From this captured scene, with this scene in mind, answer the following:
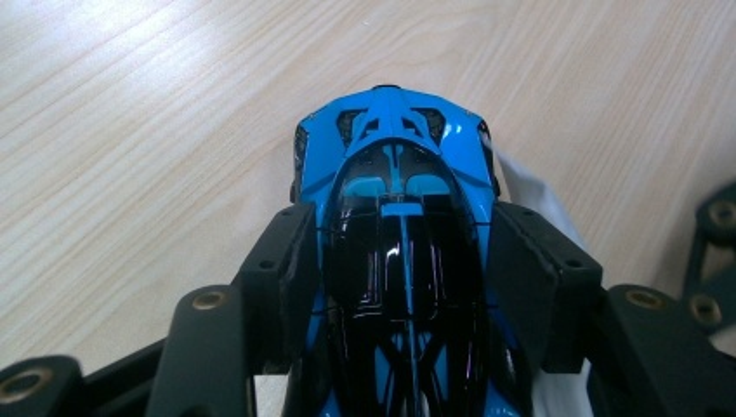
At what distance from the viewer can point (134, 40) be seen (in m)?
0.177

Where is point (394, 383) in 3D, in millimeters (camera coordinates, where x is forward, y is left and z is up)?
(78, -6, -36)

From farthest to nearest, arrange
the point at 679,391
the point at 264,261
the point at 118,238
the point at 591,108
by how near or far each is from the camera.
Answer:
the point at 591,108, the point at 118,238, the point at 264,261, the point at 679,391

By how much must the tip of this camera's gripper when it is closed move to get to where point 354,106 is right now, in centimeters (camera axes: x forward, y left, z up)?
(1.8, 1.4, 4.3)

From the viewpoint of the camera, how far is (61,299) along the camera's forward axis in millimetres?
128

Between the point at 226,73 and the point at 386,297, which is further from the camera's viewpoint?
the point at 226,73

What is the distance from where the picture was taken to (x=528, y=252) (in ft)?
0.241

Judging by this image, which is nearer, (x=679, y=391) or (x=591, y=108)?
(x=679, y=391)

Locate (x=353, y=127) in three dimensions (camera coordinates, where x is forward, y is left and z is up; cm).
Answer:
(13.0, 0.5, 2.8)

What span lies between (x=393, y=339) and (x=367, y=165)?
0.060 m

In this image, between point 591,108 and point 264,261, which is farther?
point 591,108

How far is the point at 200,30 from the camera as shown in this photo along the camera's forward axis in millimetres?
180

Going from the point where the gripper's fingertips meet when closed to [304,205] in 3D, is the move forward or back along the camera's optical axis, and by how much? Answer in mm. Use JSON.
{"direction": "back", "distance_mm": 21}

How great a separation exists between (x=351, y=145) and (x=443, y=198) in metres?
0.043

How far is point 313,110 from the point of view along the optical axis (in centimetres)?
16.1

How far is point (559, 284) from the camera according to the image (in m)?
0.064

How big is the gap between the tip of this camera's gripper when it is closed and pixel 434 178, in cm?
2.2

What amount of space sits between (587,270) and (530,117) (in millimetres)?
113

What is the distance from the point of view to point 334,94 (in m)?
0.164

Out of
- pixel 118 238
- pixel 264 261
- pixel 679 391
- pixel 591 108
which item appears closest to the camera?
pixel 679 391

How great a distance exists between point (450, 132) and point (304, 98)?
0.069 metres

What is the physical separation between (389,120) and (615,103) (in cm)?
10.8

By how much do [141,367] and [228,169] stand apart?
98 millimetres

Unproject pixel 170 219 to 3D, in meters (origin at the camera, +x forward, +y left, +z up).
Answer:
(0.140, 0.074, -0.004)

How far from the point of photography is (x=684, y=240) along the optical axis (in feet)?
0.455

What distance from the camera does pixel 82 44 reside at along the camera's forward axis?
175 mm

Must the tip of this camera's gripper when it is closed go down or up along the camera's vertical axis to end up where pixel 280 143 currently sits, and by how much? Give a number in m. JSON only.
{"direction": "up", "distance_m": 0.034}
